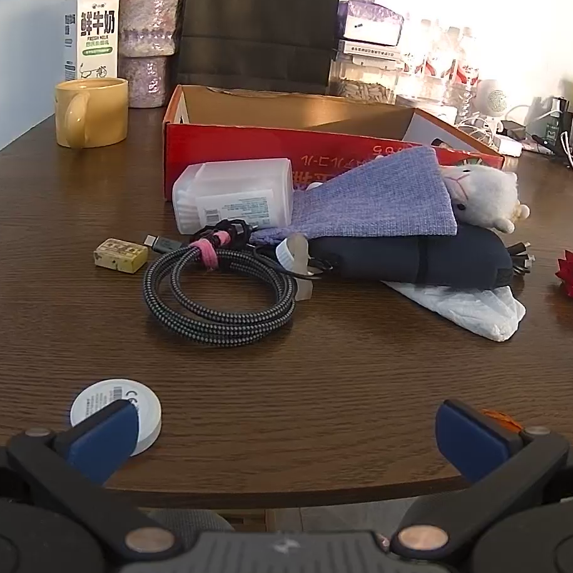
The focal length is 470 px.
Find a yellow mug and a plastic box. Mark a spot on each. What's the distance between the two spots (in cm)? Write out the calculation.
Yellow mug: at (91, 109), depth ≈ 49.1 cm
Plastic box: at (251, 191), depth ≈ 32.2 cm
Difference across the image ≈ 25.4 cm
Depth difference = 49.1 - 32.2 = 16.9 cm
Distance = sqrt(difference across the image^2 + depth difference^2) = sqrt(25.4^2 + 16.9^2) = 30.5 cm
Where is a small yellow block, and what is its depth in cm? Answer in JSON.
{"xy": [122, 256], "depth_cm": 28.8}
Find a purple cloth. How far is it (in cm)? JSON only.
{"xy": [396, 194], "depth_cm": 33.5}
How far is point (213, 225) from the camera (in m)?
0.331
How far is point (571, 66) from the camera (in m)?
0.847
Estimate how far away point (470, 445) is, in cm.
11.0
